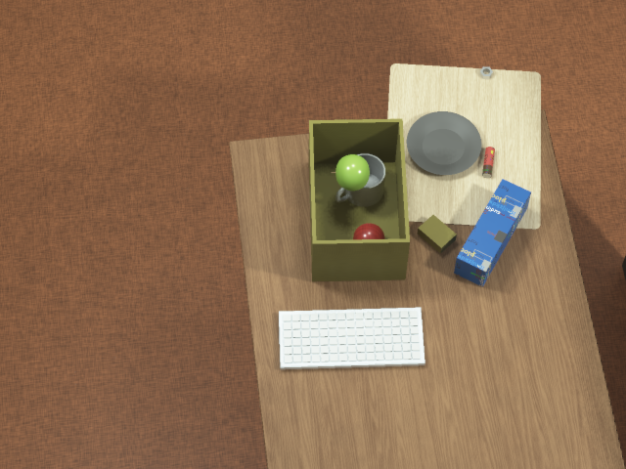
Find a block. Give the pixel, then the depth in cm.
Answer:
[436,234], 361.5 cm

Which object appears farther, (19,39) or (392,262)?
(19,39)

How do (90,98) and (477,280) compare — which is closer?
(477,280)

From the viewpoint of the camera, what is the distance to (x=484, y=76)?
3830mm

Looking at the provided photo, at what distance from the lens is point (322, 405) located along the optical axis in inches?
135.96

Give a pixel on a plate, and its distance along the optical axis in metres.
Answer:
(444,143), 3.752 metres

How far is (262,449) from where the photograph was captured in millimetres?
4321

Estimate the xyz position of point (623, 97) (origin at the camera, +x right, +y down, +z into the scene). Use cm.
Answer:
(89.7, -39.7, 484.8)

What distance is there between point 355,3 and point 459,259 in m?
1.652

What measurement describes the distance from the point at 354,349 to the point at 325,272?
0.179 metres

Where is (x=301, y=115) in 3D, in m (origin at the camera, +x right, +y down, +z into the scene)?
(-0.032, -0.340, 4.811)

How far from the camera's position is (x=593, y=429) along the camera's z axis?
343.2 centimetres

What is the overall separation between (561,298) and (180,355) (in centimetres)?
125.3

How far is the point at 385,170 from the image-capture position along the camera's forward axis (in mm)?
3718

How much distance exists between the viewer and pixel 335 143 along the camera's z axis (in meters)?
3.651

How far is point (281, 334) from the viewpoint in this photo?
11.532ft

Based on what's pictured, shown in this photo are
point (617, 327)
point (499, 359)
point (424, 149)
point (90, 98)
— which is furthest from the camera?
point (90, 98)

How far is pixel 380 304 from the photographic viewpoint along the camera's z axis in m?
3.566

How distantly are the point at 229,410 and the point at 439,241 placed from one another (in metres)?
1.012
